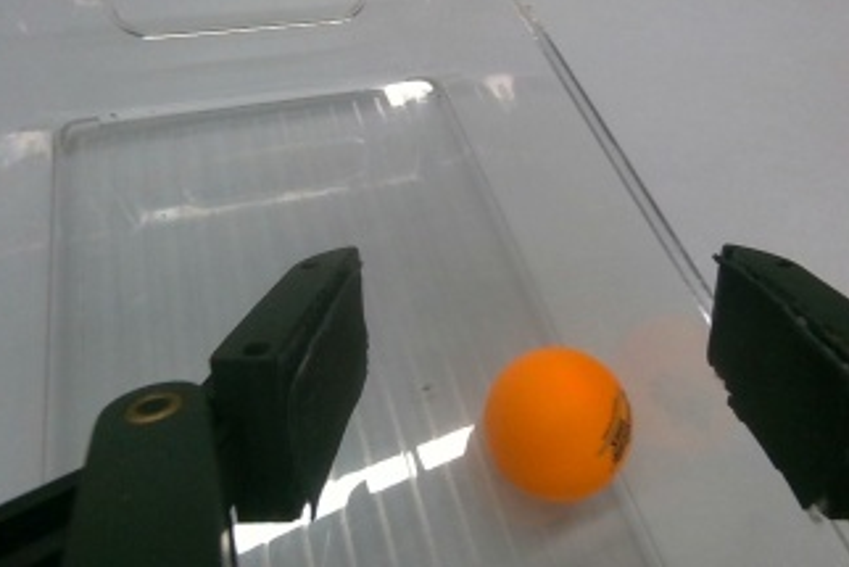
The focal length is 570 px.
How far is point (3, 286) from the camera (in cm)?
18.1
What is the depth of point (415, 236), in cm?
21.5
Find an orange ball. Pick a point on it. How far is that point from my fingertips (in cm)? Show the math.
Where the fingertips would meet: pixel (531, 288), depth: about 11.4 cm
Orange ball: pixel (557, 420), depth: about 14.0 cm
Forward = object depth - fingertip depth = 14.0 - 11.4 = 2.6 cm
Right of the fingertips: about 0.9 cm
Down from the fingertips: about 3.4 cm
Straight-line distance = sqrt(forward^2 + right^2 + down^2) = sqrt(2.6^2 + 0.9^2 + 3.4^2) = 4.4 cm
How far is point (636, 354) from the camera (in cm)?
20.1
